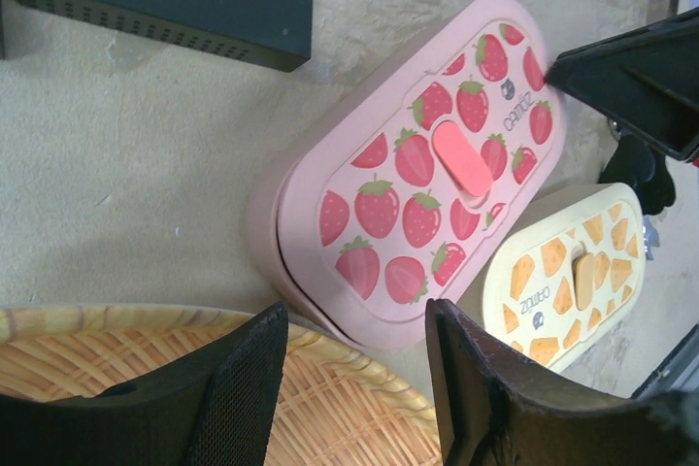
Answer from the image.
Depth reading at the lid at pixel 563,276? Answer: Around 26.2cm.
how far till the fingertips are even with the pink lunch box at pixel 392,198 Answer: Around 5.1cm.
